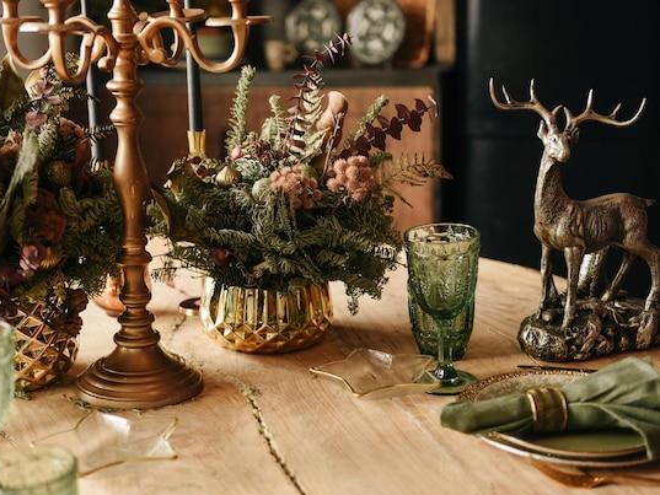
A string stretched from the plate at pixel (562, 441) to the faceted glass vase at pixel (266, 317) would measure 36.2cm.
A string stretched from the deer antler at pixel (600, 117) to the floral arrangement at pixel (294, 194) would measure 32.1cm.
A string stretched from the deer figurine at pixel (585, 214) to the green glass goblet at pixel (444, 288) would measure 17.4cm.
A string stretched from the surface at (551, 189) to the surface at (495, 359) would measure 19.1cm.
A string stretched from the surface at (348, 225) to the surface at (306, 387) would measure 17.6cm.
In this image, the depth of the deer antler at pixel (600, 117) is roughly 155.9cm.
